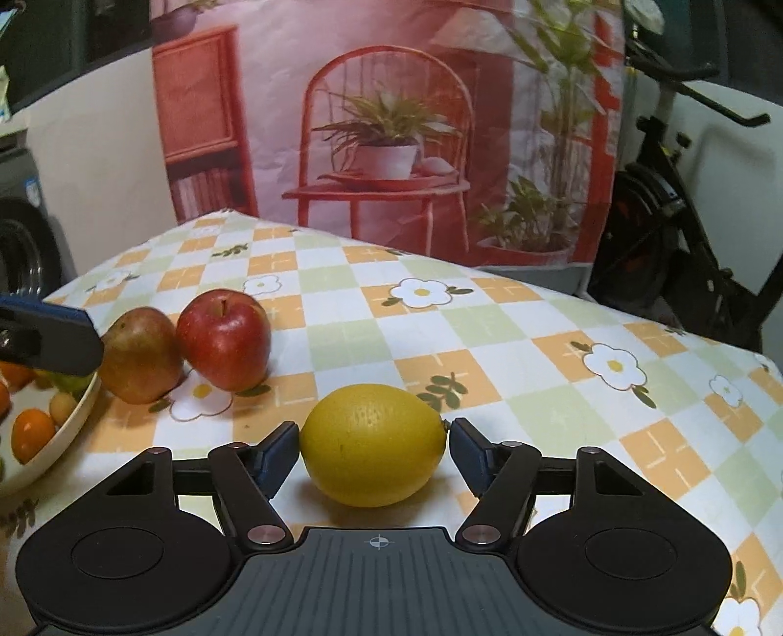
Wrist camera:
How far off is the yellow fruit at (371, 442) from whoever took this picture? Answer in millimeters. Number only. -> 123
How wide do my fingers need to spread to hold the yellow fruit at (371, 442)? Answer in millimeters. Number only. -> 52
